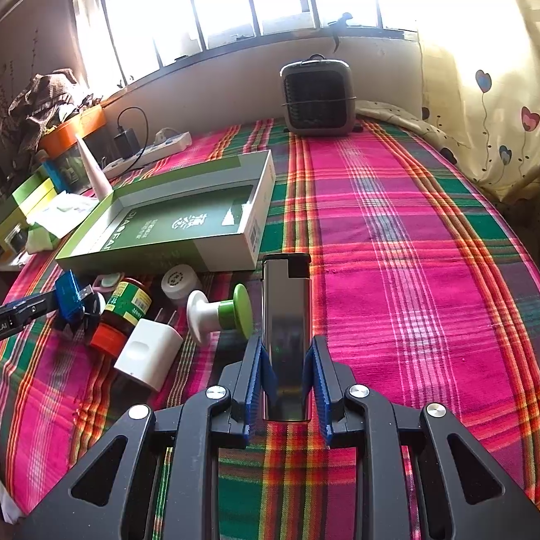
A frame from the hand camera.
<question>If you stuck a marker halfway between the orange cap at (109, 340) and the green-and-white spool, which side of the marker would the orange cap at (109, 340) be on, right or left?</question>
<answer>left</answer>
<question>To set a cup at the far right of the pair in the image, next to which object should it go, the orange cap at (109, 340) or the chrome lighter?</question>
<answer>the chrome lighter</answer>
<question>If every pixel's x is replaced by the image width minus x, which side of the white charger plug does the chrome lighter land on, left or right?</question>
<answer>left</answer>
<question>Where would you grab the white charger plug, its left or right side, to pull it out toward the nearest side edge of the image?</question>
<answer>left</answer>
